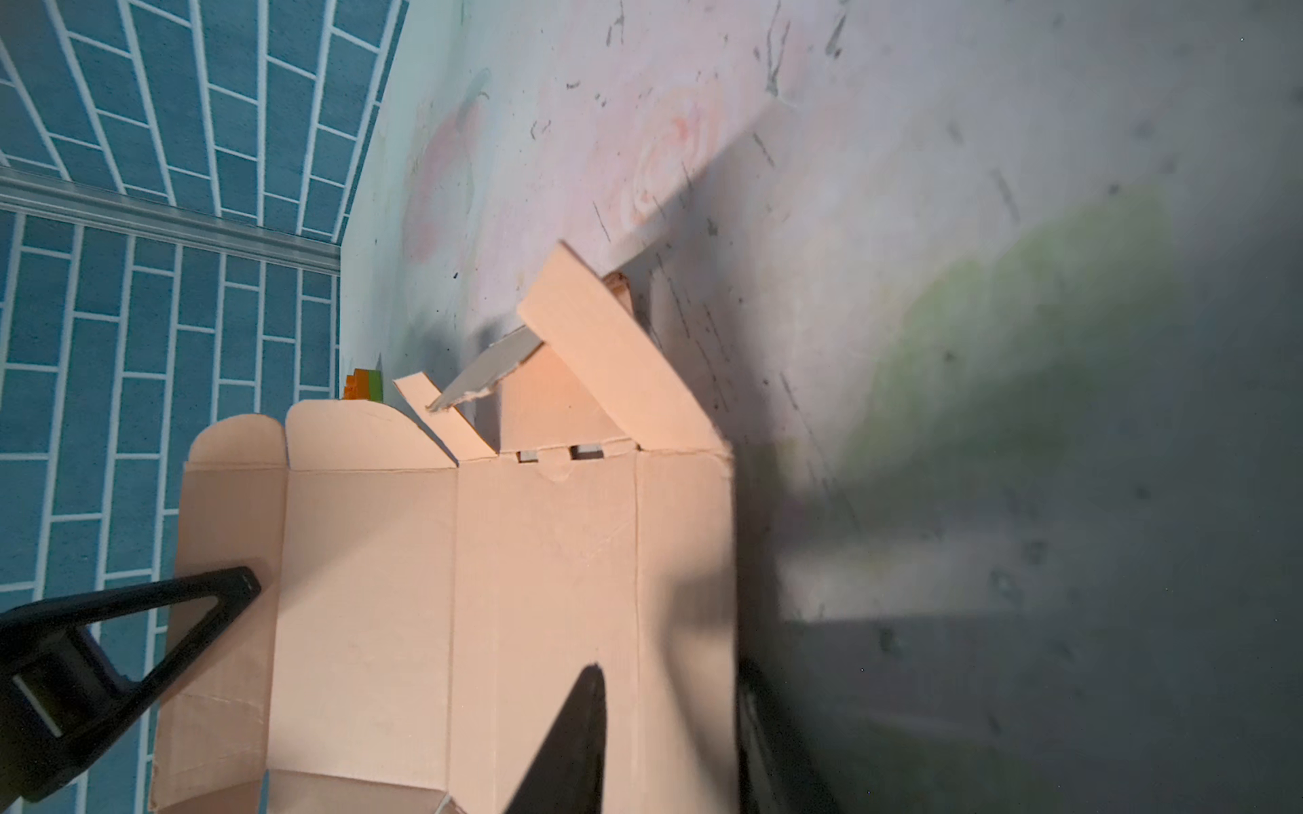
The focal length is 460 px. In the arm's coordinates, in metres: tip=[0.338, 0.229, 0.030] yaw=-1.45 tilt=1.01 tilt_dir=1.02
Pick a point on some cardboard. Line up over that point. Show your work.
Cardboard: at (472, 569)
Spot straight below the gripper: (666, 685)
Gap right in the image ~ -0.117 m
Gap up in the image ~ 0.005 m
Image right, in the arm's axes = (cos(yaw), sin(yaw)) = (cos(-1.45), sin(-1.45)) = (0.121, -0.993)
Image up, in the arm's axes = (-sin(yaw), cos(yaw)) = (0.993, 0.121)
Move = gap right * image right + gap up * image up = -0.117 * (0.121, -0.993) + 0.005 * (0.993, 0.121) = (-0.009, 0.117) m
New position = tip + move = (0.338, 0.229) + (-0.009, 0.117) = (0.329, 0.346) m
Distance to move = sqrt((-0.009)**2 + 0.117**2) = 0.117 m
Lined up before the move (within 0.02 m)? 0.117 >= 0.02, so no
